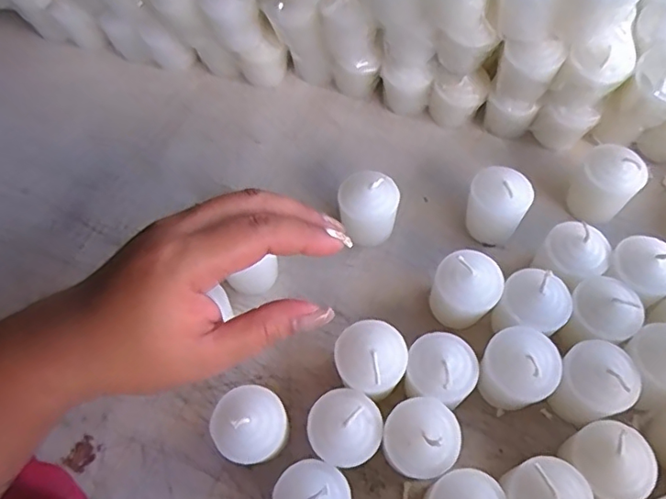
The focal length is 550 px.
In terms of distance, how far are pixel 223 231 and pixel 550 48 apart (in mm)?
233

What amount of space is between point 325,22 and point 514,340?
0.773 feet

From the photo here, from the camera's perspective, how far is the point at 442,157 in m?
0.40

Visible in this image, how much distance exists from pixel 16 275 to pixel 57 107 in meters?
0.14

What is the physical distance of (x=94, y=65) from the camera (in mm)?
451

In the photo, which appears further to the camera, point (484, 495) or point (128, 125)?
point (128, 125)

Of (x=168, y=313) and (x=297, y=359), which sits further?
(x=297, y=359)

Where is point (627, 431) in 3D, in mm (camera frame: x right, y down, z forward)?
(142, 88, 263)

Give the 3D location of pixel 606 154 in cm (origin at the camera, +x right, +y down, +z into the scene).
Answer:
(17.3, -6.0, 34.6)

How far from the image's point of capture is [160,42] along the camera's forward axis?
420mm

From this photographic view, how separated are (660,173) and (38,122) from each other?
46.7 centimetres

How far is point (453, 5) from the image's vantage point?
0.31 meters

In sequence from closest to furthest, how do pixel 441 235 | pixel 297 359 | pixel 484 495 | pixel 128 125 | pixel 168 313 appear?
pixel 168 313 < pixel 484 495 < pixel 297 359 < pixel 441 235 < pixel 128 125

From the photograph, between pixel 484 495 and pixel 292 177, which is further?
pixel 292 177

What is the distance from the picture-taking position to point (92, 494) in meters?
0.30

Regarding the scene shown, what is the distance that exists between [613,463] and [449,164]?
221 mm

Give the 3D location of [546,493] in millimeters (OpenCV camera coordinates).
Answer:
(98, 112, 250)

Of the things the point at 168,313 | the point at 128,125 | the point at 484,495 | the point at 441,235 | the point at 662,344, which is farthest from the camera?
the point at 128,125

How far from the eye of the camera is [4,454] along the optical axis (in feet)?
0.84

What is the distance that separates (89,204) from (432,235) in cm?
24.7

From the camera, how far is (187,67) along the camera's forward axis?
1.454 ft

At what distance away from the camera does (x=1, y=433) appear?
247 mm

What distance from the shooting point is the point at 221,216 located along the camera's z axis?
0.767 ft
